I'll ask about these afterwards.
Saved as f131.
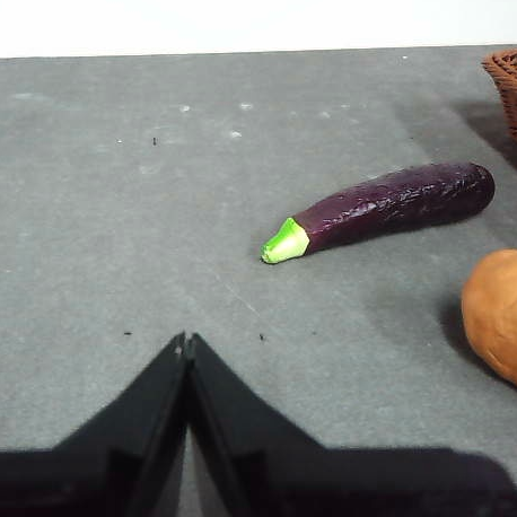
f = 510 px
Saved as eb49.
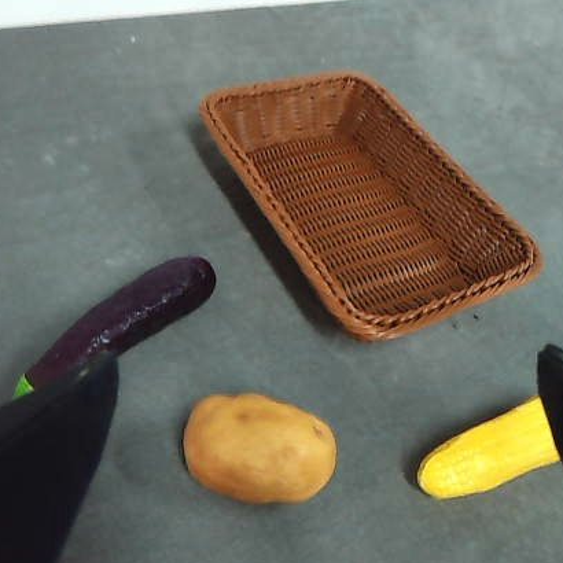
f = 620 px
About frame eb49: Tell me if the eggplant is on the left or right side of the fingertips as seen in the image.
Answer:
Left.
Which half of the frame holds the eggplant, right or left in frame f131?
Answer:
Right.
